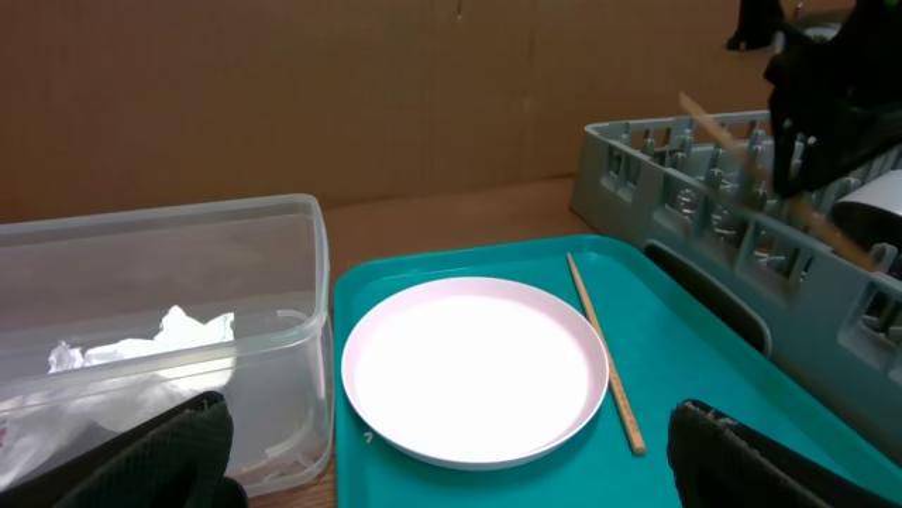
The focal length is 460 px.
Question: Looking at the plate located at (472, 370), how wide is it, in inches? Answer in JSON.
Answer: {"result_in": 7.1}

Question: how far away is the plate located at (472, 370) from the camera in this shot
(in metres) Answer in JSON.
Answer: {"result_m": 0.334}

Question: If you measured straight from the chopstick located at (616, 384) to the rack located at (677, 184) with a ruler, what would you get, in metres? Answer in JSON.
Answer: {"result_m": 0.205}

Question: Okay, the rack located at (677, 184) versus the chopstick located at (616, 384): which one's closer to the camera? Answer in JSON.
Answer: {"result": "chopstick"}

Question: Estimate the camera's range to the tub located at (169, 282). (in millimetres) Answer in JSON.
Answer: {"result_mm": 366}

